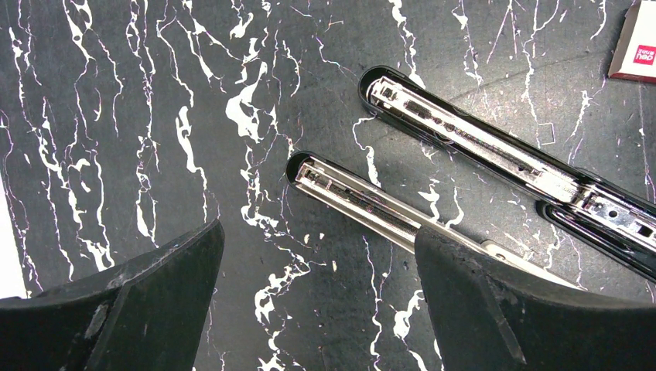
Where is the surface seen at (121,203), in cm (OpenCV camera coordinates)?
(-17.3, 1.3, 28.6)

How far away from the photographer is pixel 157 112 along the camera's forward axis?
269 mm

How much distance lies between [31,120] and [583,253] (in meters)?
0.45

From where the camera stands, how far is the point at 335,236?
0.24 metres

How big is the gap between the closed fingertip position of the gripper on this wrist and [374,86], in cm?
10.2

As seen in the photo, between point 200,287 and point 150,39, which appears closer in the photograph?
point 200,287

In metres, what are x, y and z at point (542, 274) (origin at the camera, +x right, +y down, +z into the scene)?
(0.139, 0.054, 0.209)

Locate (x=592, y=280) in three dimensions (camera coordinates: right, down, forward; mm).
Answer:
(171, 58, 209)

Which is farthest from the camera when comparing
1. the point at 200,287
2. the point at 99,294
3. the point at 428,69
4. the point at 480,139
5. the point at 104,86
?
the point at 104,86

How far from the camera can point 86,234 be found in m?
0.30

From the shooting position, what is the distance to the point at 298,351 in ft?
0.86

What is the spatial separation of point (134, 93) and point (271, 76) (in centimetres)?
12.1

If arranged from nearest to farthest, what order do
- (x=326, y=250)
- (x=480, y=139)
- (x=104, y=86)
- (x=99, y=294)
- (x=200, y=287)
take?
(x=99, y=294) < (x=200, y=287) < (x=480, y=139) < (x=326, y=250) < (x=104, y=86)

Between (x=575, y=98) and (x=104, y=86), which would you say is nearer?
(x=575, y=98)

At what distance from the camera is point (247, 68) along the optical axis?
0.25m

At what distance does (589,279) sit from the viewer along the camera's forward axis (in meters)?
0.21

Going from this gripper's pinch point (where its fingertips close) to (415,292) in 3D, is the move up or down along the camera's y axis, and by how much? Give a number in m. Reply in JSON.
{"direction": "down", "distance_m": 0.056}

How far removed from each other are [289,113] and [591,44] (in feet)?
0.63

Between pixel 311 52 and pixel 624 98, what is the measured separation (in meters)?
0.20

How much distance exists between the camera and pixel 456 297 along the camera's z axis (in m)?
0.10

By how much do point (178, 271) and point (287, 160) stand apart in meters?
0.15

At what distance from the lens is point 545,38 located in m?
0.20

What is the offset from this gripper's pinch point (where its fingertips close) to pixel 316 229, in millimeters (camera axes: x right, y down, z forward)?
(-2, 13, 99)

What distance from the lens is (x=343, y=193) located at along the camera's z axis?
0.730 ft

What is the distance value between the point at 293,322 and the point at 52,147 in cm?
26.4

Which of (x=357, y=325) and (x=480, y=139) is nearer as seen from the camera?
(x=480, y=139)

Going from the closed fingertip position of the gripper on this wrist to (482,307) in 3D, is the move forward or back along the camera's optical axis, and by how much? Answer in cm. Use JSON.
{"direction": "back", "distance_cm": 6.4}
